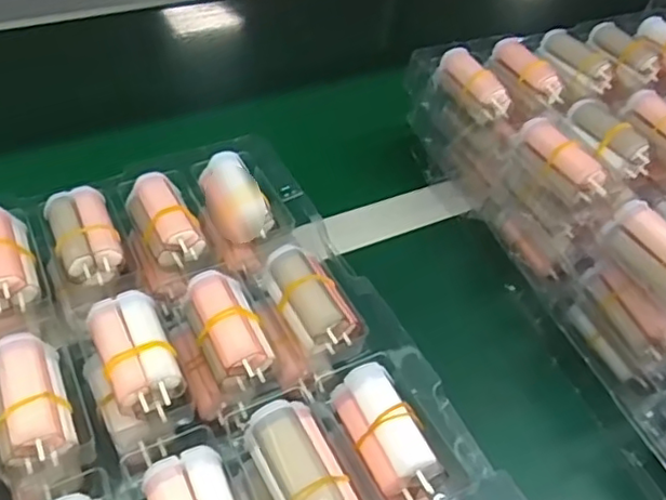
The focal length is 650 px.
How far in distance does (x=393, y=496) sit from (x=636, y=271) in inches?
7.92

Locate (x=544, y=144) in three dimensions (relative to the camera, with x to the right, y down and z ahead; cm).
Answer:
(14.5, -7.2, 44.7)

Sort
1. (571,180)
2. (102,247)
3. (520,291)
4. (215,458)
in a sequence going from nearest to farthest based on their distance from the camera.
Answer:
(215,458) < (102,247) < (571,180) < (520,291)

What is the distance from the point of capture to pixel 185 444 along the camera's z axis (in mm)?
362

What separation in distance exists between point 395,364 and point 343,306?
0.047 metres

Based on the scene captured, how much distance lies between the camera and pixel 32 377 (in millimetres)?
324

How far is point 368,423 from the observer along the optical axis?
1.089 feet

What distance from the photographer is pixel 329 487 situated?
0.298 m

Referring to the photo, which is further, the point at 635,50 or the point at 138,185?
the point at 635,50

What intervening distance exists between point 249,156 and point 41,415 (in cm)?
23.4

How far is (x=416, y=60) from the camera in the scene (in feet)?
1.703

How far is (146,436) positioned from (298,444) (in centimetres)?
9.6

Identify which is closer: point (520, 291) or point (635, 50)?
point (520, 291)

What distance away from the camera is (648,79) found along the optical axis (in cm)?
54.7

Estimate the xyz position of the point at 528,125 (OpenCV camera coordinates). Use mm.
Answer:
(138, -88, 461)

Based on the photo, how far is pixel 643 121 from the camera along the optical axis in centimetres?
48.9

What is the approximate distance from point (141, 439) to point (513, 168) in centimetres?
31.4

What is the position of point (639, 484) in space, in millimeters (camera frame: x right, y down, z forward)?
(184, 141, 393)

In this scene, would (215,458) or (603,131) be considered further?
(603,131)

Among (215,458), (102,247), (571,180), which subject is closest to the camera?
(215,458)

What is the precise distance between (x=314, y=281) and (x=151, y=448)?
5.09 inches

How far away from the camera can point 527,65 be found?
0.521m

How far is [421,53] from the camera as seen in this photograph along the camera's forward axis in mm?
520
